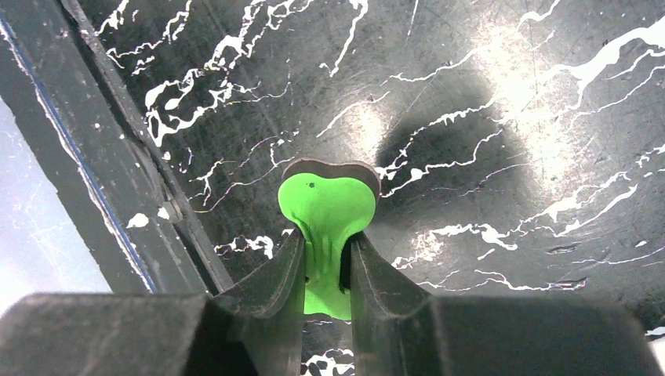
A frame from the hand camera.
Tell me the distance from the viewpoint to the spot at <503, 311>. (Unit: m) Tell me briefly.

The depth is 0.033 m.

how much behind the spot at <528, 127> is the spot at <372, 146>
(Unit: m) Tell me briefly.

By about 0.033 m.

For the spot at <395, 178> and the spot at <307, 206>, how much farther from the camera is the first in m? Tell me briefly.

Around 0.089 m deeper.

